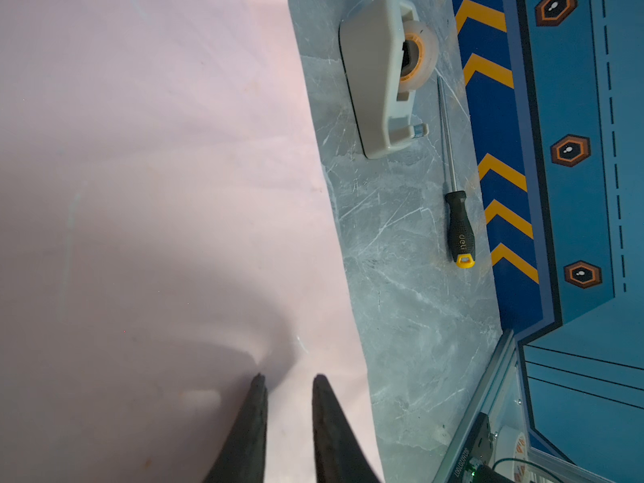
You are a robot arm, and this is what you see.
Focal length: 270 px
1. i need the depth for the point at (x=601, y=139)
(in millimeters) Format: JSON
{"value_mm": 451}
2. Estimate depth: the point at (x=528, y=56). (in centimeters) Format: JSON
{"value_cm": 47}
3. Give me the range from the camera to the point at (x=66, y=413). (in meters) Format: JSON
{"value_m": 0.05}
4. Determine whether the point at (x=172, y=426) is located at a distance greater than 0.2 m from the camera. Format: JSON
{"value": false}
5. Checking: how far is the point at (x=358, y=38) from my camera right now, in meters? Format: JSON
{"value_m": 0.24}
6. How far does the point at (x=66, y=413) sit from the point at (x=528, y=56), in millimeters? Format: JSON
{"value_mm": 641}
